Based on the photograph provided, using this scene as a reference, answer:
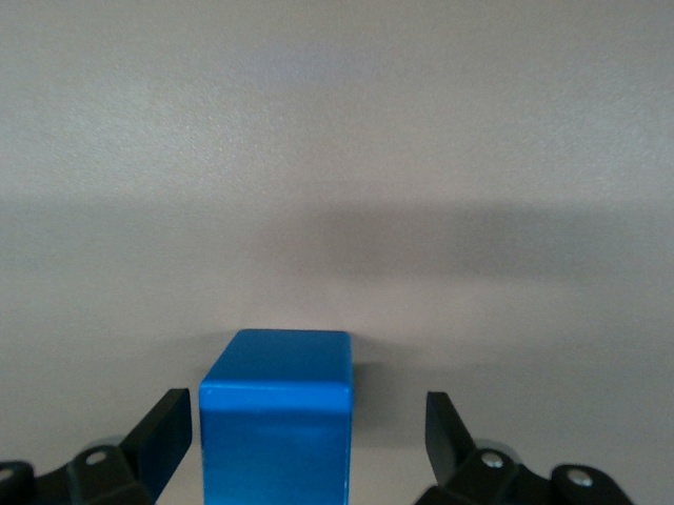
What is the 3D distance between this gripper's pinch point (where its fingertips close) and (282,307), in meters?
0.040

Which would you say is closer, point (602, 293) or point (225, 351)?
point (225, 351)

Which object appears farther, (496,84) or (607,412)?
(607,412)

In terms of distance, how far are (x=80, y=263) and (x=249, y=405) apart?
102 millimetres

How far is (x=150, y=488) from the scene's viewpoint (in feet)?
0.382

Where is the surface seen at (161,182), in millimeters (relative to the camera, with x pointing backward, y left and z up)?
(-164, 72, 29)

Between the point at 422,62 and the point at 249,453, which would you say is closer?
the point at 249,453

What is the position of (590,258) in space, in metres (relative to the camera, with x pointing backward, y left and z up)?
(-0.168, -0.104, -0.002)

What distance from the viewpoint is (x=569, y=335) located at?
6.83 inches

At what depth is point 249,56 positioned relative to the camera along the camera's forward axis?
0.155 meters

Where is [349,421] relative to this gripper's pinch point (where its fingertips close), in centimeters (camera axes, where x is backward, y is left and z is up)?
(3.7, -1.4, 0.7)

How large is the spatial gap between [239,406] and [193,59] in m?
0.128

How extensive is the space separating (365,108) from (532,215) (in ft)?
0.261

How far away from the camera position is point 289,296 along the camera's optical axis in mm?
172

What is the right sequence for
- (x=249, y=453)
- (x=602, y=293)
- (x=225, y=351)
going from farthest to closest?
(x=602, y=293) → (x=225, y=351) → (x=249, y=453)

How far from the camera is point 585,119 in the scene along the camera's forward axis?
15.8 centimetres

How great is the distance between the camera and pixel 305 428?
0.127 metres

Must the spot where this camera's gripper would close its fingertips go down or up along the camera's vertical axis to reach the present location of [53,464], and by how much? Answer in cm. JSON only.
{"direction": "down", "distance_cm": 3.8}

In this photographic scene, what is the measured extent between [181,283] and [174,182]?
42 millimetres

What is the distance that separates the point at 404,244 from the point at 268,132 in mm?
71

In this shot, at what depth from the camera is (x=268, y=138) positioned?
0.526 ft

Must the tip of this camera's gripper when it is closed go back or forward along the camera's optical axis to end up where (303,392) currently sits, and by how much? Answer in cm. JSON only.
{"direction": "back", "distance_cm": 3.7}

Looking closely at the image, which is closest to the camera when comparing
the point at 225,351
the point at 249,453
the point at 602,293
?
the point at 249,453

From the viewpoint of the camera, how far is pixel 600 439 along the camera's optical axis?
182mm

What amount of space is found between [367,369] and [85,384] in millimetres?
125

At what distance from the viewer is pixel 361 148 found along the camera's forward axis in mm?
161

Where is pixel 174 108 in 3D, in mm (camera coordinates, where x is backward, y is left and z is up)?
(-159, 65, 57)
